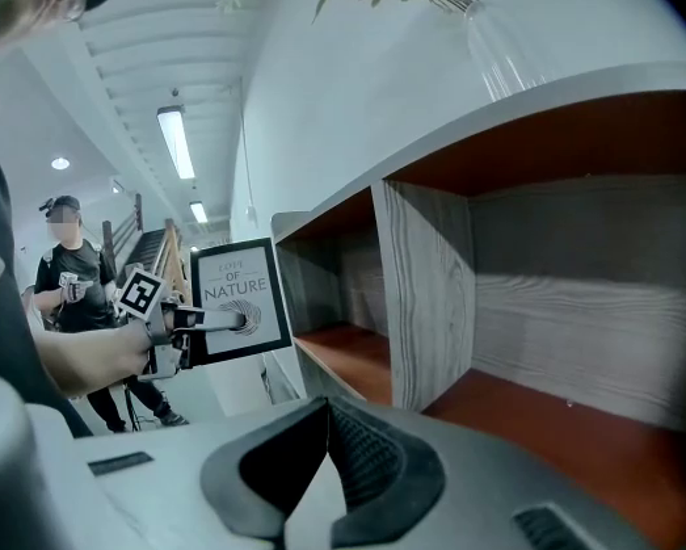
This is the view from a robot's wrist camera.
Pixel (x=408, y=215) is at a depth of 14 cm.
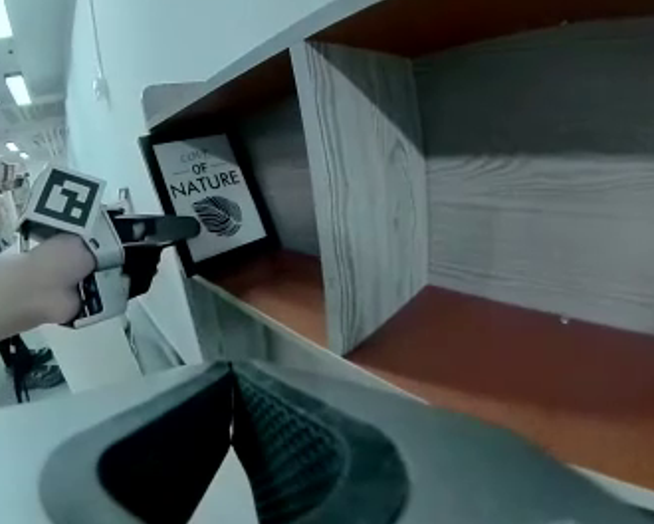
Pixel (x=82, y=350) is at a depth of 86 cm.
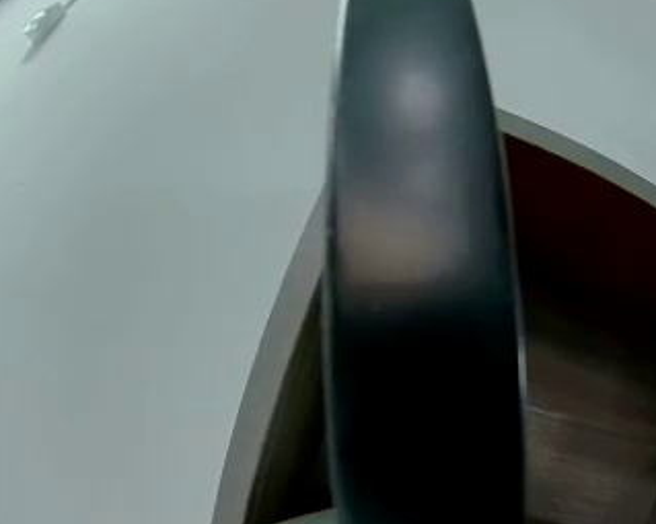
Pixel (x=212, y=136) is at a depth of 33 cm.
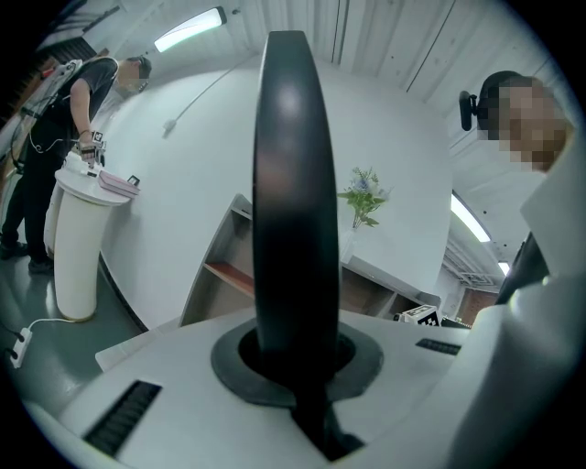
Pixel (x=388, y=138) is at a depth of 60 cm.
